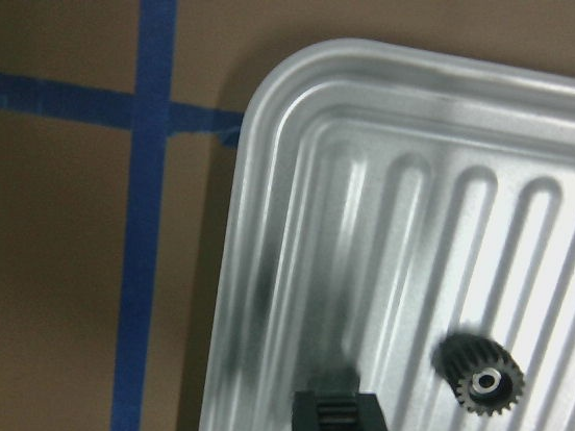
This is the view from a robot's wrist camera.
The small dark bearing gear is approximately 2.1 cm in width.
